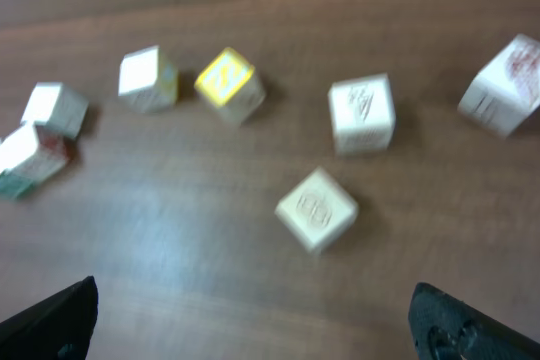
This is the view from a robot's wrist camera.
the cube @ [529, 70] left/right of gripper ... Right.
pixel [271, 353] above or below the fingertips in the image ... Below.
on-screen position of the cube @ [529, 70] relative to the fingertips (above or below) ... Above.
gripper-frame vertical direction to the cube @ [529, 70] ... Up.
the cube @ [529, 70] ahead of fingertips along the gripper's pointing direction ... 9 cm.
